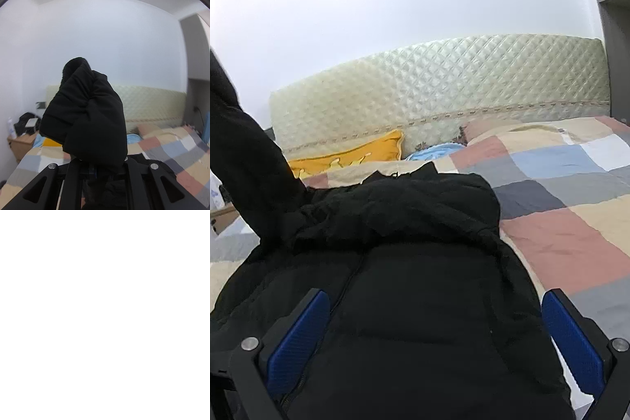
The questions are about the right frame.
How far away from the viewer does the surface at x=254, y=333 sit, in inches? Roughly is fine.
It's about 10 inches away.
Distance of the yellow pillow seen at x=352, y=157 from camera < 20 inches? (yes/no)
no
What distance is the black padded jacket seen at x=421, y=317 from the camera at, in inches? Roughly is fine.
Close to 11 inches.
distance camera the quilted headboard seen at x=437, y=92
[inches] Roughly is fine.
41 inches from the camera.
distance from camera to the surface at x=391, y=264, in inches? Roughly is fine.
It's about 15 inches away.
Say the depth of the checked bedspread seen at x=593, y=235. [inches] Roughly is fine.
16 inches, roughly.
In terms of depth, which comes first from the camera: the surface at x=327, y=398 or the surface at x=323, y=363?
The surface at x=327, y=398, it seems.
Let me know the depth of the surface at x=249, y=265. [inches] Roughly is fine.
It's 18 inches away.
